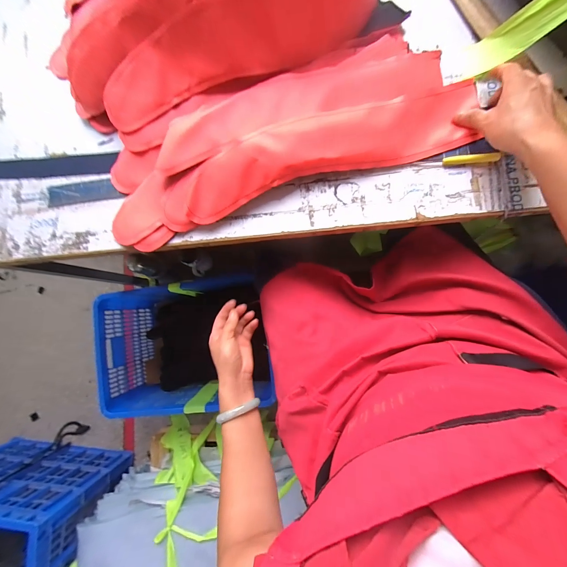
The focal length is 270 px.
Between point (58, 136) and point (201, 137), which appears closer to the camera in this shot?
point (201, 137)

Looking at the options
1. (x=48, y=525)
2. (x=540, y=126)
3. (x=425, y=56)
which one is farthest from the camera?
(x=48, y=525)

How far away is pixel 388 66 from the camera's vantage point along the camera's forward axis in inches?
15.29

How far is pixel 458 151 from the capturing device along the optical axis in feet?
1.29

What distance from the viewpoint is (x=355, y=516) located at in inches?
7.98

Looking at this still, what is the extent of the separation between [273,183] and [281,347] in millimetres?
267

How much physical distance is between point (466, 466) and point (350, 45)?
534 millimetres

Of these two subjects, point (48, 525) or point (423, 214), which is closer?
point (423, 214)

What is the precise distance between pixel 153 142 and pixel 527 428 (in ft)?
1.79

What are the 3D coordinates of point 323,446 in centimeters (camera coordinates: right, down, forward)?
(5.4, 21.8, 35.6)

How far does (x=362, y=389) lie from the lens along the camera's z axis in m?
0.36

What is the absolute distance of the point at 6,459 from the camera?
102.5cm

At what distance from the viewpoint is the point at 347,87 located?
38.3 cm

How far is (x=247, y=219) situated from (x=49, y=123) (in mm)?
420

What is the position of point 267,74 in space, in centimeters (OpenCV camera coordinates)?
(-2.4, -31.9, 40.6)

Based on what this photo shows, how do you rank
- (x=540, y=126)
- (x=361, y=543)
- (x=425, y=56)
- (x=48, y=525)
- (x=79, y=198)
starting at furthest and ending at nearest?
(x=48, y=525), (x=79, y=198), (x=425, y=56), (x=540, y=126), (x=361, y=543)

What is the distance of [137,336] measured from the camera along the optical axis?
1095 millimetres

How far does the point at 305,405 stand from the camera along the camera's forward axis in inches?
15.44

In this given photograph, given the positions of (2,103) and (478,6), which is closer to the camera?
(478,6)

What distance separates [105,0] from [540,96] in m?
0.59

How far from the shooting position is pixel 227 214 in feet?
1.36

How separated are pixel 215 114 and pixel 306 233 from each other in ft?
0.74

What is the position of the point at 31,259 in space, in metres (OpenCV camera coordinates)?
(-0.443, -0.043, 0.466)
